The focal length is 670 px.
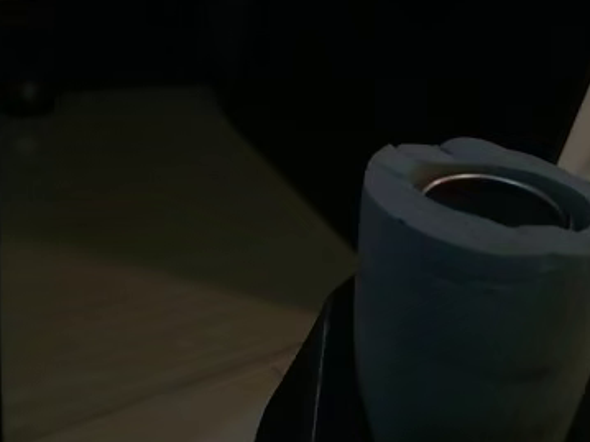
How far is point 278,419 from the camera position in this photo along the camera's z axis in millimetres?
73

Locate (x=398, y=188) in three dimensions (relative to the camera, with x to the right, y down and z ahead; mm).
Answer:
(10, -3, 64)

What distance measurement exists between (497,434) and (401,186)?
2.5 centimetres

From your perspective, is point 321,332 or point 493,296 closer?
point 493,296

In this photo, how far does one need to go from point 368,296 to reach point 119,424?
2.984ft

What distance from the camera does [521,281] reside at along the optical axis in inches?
2.23

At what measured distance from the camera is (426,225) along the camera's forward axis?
0.059m

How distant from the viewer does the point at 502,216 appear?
0.239ft

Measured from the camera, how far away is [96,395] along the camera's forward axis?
939 millimetres

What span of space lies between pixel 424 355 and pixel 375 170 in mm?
19

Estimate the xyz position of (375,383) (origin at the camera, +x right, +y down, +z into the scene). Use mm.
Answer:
(8, 16, 67)

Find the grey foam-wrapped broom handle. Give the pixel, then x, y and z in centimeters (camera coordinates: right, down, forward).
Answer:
(482,324), at (1.7, 0.9, 5.9)

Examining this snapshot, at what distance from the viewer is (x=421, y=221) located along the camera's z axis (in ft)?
0.196

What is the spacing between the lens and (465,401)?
62 mm

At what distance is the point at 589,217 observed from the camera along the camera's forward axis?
0.064m

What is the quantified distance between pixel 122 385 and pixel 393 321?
949 mm
